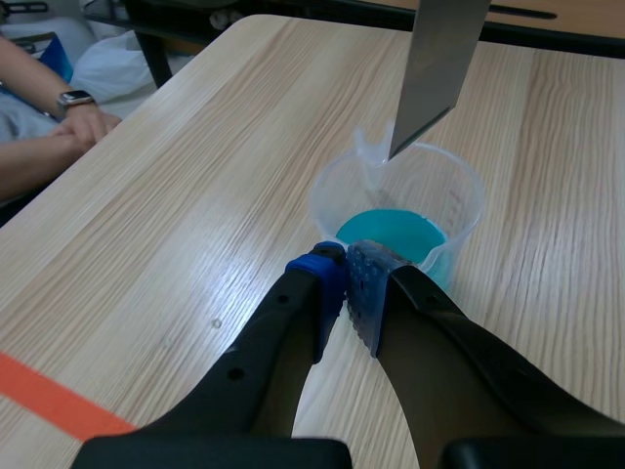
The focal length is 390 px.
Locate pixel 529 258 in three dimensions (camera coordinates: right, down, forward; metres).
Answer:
(0.159, 0.012, 0.283)

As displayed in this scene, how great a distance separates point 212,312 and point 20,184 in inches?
16.60

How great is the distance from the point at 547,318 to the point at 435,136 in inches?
7.77

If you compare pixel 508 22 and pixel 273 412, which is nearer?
pixel 273 412

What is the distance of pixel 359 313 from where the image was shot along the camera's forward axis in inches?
4.40

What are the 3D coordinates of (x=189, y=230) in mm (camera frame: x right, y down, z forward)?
(-105, -10, 321)

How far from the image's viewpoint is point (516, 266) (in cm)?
28.0

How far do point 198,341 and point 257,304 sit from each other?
0.047 meters

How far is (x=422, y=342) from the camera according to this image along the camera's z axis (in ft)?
0.267

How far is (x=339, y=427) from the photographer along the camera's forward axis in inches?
8.79

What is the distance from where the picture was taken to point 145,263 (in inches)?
11.97

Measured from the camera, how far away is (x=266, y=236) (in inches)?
12.28

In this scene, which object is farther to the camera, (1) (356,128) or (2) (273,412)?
(1) (356,128)

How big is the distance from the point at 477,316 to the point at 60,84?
30.81 inches

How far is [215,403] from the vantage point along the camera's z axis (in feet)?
0.191

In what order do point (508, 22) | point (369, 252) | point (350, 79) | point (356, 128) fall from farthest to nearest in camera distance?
1. point (508, 22)
2. point (350, 79)
3. point (356, 128)
4. point (369, 252)

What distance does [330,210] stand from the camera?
243 millimetres
